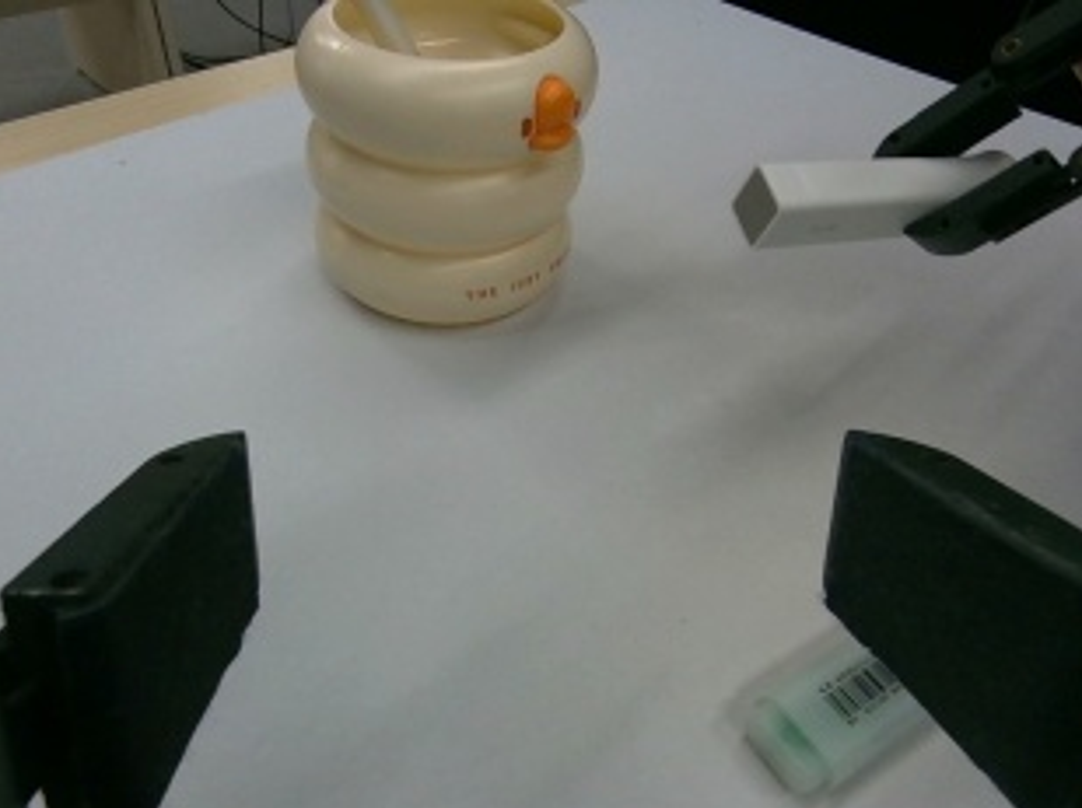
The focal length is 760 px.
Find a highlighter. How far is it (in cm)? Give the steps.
Pixel: (838, 718)
Opposite edges: (782, 659), (867, 767)
Apparent span = sqrt((867 - 782)**2 + (767 - 659)**2) = 137 px
Real span ~ 3.4 cm
Distance = focal length * real span / apparent span = 760 * 3.4 / 137 = 18.9 cm
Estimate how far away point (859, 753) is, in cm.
17.7
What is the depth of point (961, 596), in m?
0.077
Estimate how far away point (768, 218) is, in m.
0.220
